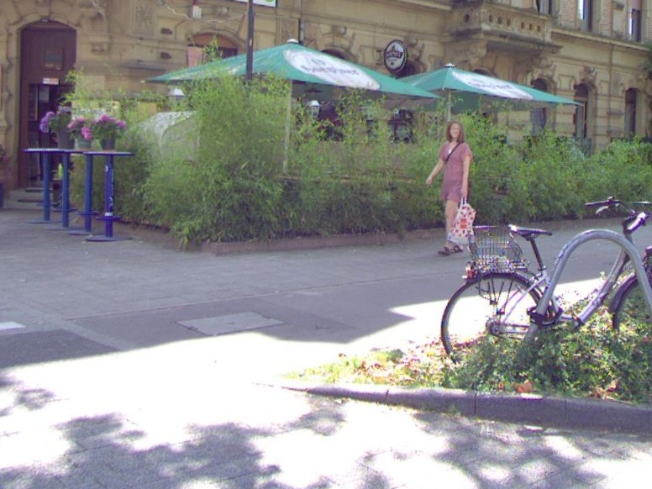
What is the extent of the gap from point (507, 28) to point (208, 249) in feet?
45.6

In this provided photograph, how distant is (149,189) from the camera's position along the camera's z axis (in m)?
10.9

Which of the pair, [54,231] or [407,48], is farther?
[407,48]

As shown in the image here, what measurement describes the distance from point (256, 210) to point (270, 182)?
457 mm

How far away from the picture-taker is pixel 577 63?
26.1 metres

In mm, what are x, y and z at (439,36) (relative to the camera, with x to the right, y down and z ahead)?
(3016, -5275, 21704)

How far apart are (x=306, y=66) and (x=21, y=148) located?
651cm

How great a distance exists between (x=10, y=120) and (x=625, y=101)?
20.5 m

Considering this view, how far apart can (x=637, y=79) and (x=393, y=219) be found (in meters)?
19.1

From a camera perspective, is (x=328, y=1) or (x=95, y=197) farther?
(x=328, y=1)

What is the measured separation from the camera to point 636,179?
17.5 m

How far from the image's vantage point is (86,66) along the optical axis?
15.7 metres

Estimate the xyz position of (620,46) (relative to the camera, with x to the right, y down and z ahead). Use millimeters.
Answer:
(9814, -6331, 27403)

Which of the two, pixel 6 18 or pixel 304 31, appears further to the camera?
pixel 304 31

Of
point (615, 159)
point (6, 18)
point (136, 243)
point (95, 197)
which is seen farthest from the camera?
point (615, 159)

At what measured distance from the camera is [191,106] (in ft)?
36.0

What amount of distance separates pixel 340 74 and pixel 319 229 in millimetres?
3397

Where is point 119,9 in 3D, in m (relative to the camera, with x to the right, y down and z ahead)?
(-3.95, -4.32, 15.57)

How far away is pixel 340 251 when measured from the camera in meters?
11.1

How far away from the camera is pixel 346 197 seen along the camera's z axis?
477 inches

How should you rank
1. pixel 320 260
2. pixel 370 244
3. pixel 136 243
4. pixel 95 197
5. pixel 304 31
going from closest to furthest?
1. pixel 320 260
2. pixel 136 243
3. pixel 370 244
4. pixel 95 197
5. pixel 304 31

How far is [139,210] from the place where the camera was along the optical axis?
1189 centimetres

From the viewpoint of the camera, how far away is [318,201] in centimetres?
1160
